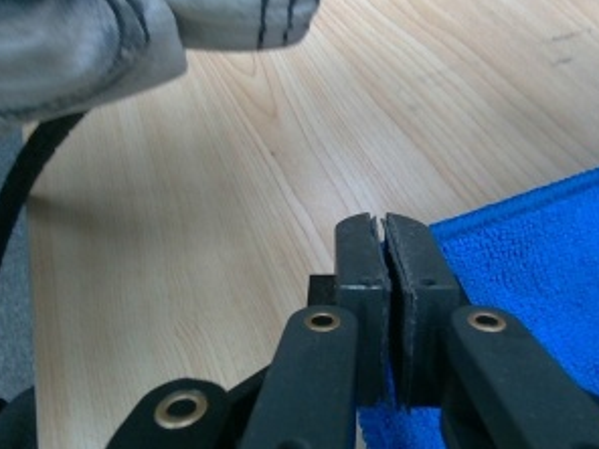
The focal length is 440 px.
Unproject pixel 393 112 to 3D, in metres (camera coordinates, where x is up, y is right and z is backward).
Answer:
(0.061, 0.051, -0.235)

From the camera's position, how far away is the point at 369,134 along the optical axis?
0.742 feet

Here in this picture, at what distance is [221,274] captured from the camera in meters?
0.187

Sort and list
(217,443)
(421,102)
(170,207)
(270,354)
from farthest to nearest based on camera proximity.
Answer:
1. (421,102)
2. (170,207)
3. (270,354)
4. (217,443)

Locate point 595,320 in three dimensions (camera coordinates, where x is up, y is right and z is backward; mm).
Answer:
(-36, 112, -156)

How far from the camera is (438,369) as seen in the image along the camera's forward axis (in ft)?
0.247

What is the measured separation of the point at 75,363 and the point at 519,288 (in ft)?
0.558

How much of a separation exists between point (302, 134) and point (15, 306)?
95.4 cm

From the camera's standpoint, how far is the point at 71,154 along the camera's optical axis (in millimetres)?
238

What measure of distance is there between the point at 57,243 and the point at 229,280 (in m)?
0.082

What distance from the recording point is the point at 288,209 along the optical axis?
203mm

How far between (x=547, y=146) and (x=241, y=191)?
153mm

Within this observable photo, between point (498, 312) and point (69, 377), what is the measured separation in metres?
0.158

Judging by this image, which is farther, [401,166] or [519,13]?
[519,13]

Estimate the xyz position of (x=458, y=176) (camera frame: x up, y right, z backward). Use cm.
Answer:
(2.3, 7.6, -20.4)

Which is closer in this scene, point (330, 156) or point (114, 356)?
point (114, 356)

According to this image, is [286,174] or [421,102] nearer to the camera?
[286,174]

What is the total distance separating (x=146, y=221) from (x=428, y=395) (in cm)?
16.3

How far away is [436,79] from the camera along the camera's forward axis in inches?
9.74

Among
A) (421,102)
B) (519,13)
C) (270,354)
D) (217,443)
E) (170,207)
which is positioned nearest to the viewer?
(217,443)

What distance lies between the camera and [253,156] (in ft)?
0.738

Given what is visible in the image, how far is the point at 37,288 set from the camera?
193 mm

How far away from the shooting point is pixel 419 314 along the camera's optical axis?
7.5 cm
